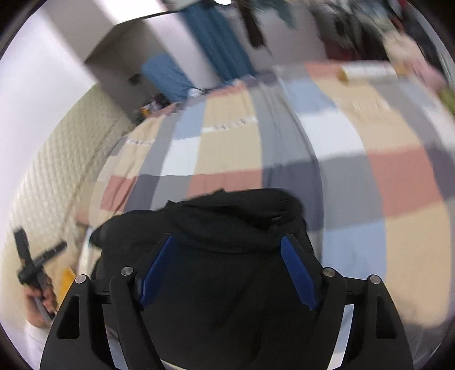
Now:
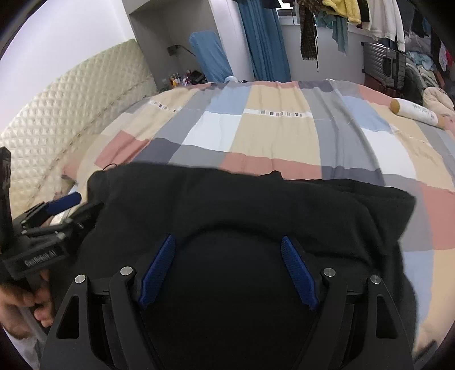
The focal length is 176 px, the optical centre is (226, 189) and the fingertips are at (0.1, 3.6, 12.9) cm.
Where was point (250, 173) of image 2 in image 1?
[206, 193]
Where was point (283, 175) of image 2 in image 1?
[228, 189]
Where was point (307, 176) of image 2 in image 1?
[249, 184]
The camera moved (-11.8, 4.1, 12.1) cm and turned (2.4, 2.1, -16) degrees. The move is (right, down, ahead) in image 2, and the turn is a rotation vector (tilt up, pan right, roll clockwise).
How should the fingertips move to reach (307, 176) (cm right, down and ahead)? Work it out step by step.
Same point in image 1: (249, 184)
Lens distortion: too large to triangulate
Estimated depth ≈ 33.1 cm
Right of the camera ≈ 16.7 cm
Down from the camera ≈ -2.8 cm
From the fingertips = (right, down, depth) − fingertips = (16.7, -2.8, 33.1) − (0.1, 3.6, 12.9) = (16.6, -6.4, 20.2) cm
Would closing now pinch that exact spot? no
